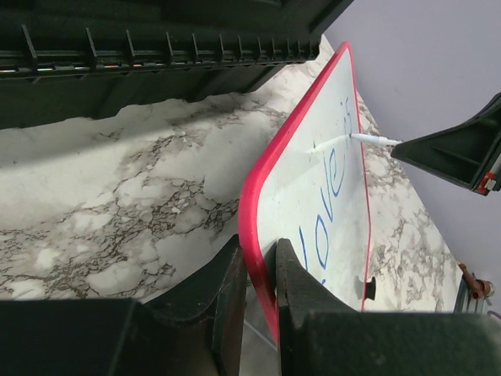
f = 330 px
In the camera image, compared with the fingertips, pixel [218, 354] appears lower.
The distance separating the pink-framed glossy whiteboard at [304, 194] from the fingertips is 5.7 cm.
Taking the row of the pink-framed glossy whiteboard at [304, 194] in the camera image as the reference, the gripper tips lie below it.
